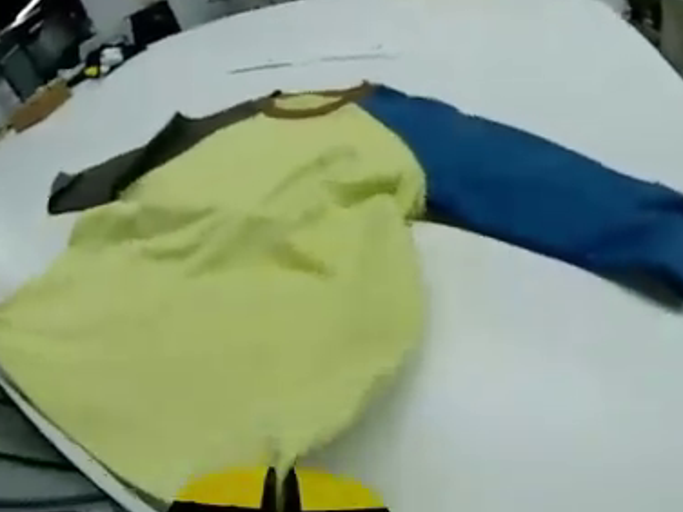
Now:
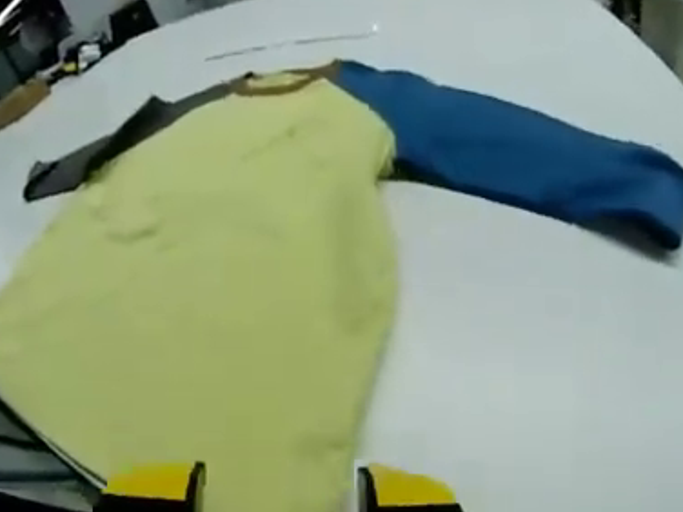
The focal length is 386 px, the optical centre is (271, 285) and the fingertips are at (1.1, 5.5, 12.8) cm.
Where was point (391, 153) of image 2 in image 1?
[421, 189]
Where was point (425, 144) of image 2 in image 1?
[454, 180]
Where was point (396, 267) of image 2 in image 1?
[424, 314]
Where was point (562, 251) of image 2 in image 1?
[584, 301]
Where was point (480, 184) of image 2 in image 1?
[507, 227]
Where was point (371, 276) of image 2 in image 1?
[398, 314]
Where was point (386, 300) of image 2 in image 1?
[412, 338]
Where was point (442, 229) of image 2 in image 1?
[469, 278]
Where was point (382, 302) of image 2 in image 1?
[408, 339]
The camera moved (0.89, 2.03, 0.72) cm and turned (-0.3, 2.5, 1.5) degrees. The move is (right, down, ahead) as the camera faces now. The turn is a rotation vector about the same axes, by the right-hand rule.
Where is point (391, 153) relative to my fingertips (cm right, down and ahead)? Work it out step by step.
Match in image 1: (421, 189)
Lens distortion: too large to triangulate
Depth ≈ 24.5 cm
Right of the camera ≈ 8.3 cm
Down from the camera ≈ -9.1 cm
Offset = (right, down, depth) - fingertips = (8.3, -9.1, 24.5) - (1.1, 5.5, 12.8) = (7.2, -14.6, 11.7) cm
Between the fingers? no
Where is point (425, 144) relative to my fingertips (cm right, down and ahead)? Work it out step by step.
Match in image 1: (454, 180)
Lens distortion: too large to triangulate
Depth ≈ 24.7 cm
Right of the camera ≈ 11.0 cm
Down from the camera ≈ -10.1 cm
Offset = (right, down, depth) - fingertips = (11.0, -10.1, 24.7) - (1.1, 5.5, 12.8) = (9.9, -15.6, 11.9) cm
Between the fingers? no
